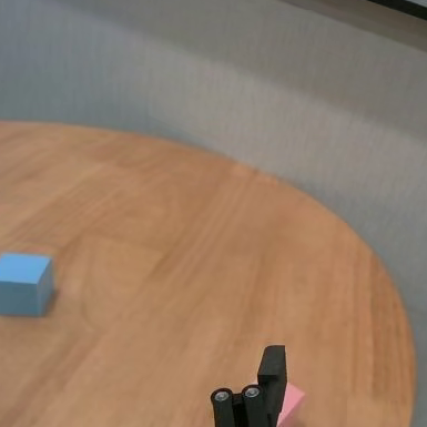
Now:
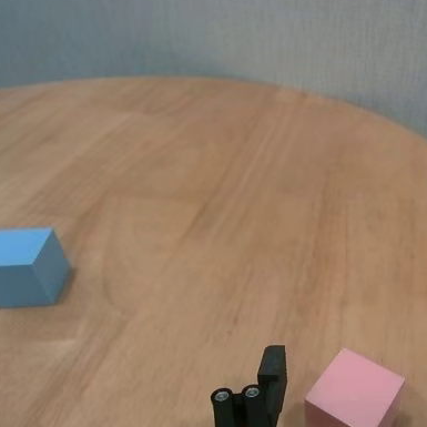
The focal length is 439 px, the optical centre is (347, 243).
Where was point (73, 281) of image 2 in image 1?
[56, 300]
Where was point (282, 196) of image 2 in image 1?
[229, 255]
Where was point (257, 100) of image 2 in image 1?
[216, 170]
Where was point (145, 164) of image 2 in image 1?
[118, 212]
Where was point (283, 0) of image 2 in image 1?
[251, 98]
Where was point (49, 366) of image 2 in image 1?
[37, 363]
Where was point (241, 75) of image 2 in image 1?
[204, 145]
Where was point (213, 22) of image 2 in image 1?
[189, 100]
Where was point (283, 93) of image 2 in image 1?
[238, 167]
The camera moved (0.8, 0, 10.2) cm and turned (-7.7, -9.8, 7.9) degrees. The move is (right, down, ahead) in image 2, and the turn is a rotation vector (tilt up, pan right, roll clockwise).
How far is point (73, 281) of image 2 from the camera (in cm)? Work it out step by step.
Match in image 1: (56, 300)
Lens distortion: small
Corrected for the turn = (56, 300) rotated by (7.7, 9.8, -7.9) degrees = (162, 269)
Shift in x = 162 - 73 = 89 px
Pixels from centre = 162 - 347 = -185 px
Depth = (focal length × move right - pixels from centre × move ahead) / shift = (439 × 0.8 - (-185) × 10.2) / 89 = (351.2 - (-1887)) / 89 = 2238.2 / 89 = 25.1 cm
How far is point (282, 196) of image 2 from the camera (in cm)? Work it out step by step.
Match in image 1: (229, 255)
Lens distortion: small
Corrected for the turn = (229, 255) rotated by (7.7, 9.8, -7.9) degrees = (305, 207)
Shift in x = 305 - 282 = 23 px
Pixels from centre = 305 - 347 = -42 px
Depth = (focal length × move right - pixels from centre × move ahead) / shift = (439 × 0.8 - (-42) × 10.2) / 23 = (351.2 - (-428.4)) / 23 = 779.6 / 23 = 33.9 cm
